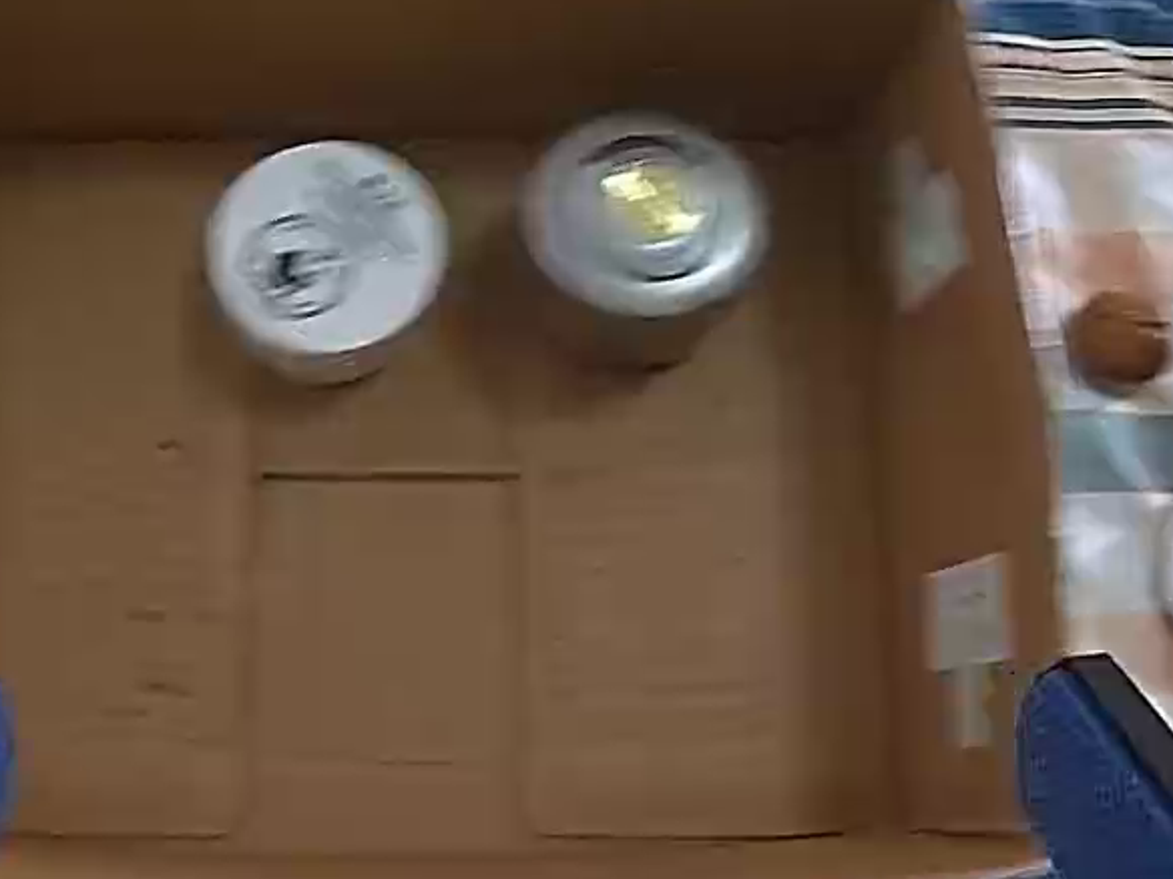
From this view, does the white cylinder at [326, 239] appear narrower than 17 centimeters? (Y/N)
=> Y
If the cardboard box at [483, 639] is your reference, is the white cylinder at [326, 239] up or down in this image?
=> up
